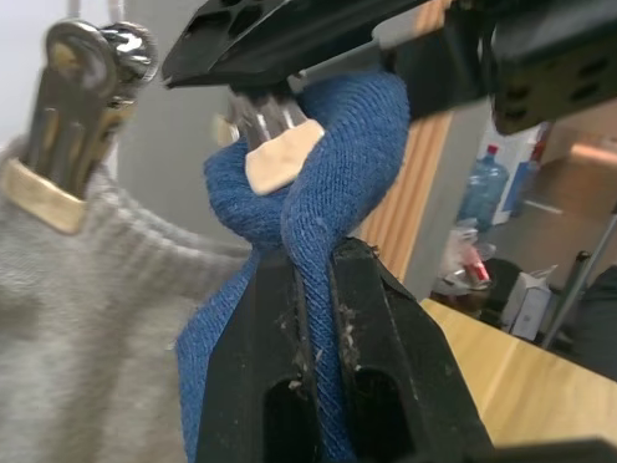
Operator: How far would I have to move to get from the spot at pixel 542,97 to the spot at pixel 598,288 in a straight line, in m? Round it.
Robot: About 1.03 m apart.
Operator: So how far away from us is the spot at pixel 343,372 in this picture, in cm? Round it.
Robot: Its depth is about 7 cm.
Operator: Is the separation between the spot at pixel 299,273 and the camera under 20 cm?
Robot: yes
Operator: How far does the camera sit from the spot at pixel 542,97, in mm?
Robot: Looks like 115 mm.
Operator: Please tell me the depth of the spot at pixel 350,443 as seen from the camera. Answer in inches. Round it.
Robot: Close to 3 in.
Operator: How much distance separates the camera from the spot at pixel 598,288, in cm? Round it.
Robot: Depth: 100 cm.
